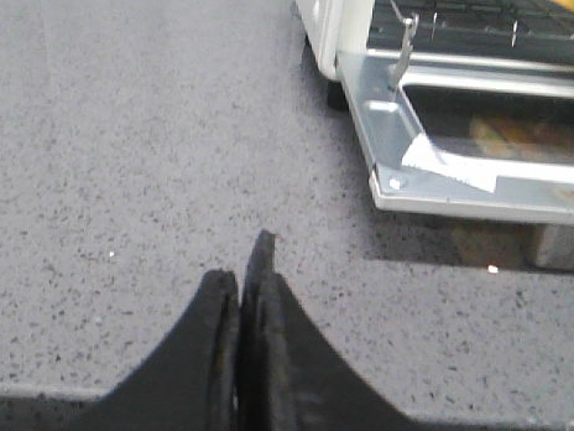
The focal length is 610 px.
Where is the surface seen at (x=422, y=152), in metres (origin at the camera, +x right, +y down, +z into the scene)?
(0.060, -0.028, 0.271)

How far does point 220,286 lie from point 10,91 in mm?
317

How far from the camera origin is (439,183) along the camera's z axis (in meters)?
0.252

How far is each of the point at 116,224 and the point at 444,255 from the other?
0.466ft

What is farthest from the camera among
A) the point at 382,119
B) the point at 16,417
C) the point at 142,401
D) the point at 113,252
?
the point at 382,119

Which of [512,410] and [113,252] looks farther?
[113,252]

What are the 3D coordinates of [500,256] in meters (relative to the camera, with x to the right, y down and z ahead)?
(0.093, 0.018, 0.274)

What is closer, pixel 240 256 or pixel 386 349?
pixel 386 349

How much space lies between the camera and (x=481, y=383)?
20.8cm

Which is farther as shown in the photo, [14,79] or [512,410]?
[14,79]

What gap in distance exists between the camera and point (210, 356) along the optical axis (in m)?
0.086

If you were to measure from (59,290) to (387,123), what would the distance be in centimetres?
16.8

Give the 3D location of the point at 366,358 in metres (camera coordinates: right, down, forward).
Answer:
(0.027, 0.048, 0.211)

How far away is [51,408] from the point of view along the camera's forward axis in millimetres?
185

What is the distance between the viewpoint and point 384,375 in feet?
0.673

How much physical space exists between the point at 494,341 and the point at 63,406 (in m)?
0.148

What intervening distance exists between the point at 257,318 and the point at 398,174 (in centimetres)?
16.1

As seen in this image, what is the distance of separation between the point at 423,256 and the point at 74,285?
0.144m

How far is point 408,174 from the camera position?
0.835 feet

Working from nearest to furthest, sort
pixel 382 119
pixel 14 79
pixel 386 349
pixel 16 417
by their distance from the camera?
pixel 16 417, pixel 386 349, pixel 382 119, pixel 14 79

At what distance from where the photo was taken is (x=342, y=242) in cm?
26.8

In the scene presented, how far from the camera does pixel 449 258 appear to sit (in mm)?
268

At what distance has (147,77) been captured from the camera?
41.9 cm
